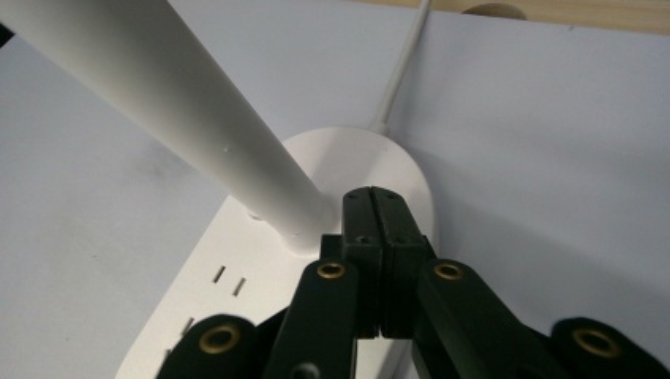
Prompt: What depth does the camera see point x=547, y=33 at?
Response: about 0.179 m

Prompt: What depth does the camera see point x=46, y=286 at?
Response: about 0.223 m

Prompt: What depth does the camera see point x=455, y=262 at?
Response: about 0.072 m

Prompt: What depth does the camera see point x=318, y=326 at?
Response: about 0.054 m

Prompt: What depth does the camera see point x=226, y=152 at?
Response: about 0.083 m

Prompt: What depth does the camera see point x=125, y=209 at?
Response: about 0.230 m

